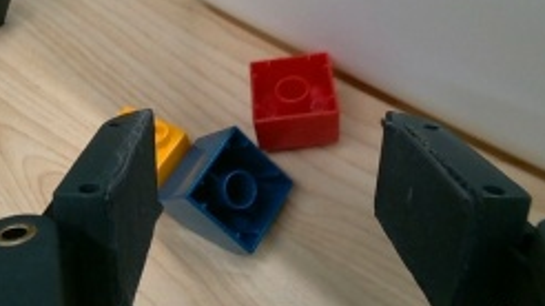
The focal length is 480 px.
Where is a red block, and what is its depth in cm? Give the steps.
Pixel: (293, 94)
Opposite edges: (288, 59), (300, 147)
Size in the image = sqrt((300 - 288)**2 + (147 - 59)**2) = 89 px
Actual size ~ 3.5 cm
Depth = focal length * actual size / size in the image = 480 * 3.5 / 89 = 18.9 cm
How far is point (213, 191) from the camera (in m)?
0.166
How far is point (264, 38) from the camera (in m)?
0.235
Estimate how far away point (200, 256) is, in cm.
17.3
